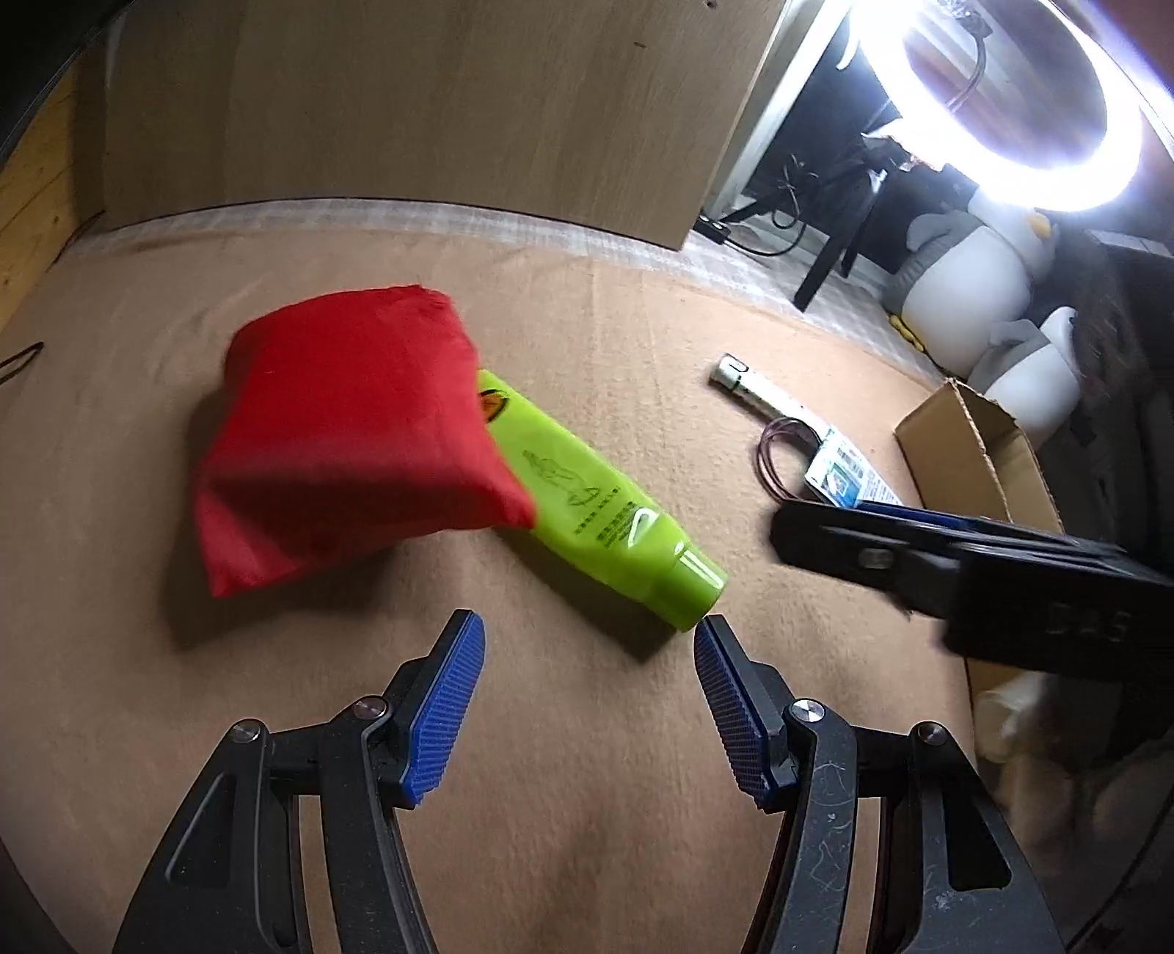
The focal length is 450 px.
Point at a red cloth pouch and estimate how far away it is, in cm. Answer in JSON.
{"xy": [353, 434], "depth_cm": 11.2}
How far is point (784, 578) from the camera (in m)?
0.188
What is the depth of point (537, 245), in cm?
26.2
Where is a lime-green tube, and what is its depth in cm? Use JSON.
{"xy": [599, 507], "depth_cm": 15.8}
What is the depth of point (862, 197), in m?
0.269
